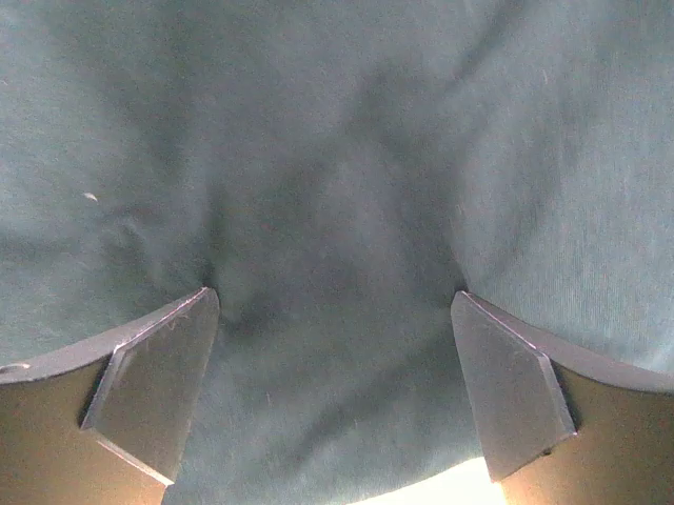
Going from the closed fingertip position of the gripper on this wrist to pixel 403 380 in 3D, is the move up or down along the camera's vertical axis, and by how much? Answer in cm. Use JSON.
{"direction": "down", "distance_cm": 3.6}

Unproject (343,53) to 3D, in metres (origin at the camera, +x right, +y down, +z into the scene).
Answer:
(0.002, -0.066, 0.137)

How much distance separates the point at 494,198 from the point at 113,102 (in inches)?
5.48

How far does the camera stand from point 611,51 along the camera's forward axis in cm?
13.6

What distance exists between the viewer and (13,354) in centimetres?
17.0

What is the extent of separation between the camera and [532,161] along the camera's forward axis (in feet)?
0.483

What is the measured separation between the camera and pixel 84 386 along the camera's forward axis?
0.244 ft

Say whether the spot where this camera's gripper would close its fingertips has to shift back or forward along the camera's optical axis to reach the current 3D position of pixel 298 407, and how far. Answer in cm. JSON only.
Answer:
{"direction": "forward", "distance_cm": 2.8}

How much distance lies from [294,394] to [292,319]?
35mm

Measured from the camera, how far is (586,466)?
0.232 feet

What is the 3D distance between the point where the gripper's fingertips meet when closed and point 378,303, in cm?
2.3

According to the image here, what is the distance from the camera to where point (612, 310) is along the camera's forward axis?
0.164 meters

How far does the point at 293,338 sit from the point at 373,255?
47 millimetres

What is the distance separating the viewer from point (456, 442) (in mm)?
183

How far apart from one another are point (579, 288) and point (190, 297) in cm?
14.6

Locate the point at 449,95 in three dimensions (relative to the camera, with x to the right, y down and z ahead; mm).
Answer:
(38, -54, 141)

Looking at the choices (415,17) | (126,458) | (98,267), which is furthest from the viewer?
(98,267)

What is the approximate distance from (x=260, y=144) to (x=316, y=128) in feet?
0.067

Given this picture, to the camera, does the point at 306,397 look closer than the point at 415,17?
No

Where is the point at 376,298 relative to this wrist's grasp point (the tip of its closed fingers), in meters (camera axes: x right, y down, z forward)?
(0.018, 0.000, 0.013)

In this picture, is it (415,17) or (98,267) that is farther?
(98,267)

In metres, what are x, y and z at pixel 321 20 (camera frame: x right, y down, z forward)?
(-0.006, -0.076, 0.134)

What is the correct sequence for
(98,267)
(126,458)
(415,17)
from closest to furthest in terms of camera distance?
(126,458), (415,17), (98,267)

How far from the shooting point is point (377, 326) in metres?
0.166

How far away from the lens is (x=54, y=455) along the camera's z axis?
0.068 m

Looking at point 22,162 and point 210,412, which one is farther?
point 210,412

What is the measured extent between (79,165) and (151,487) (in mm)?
111
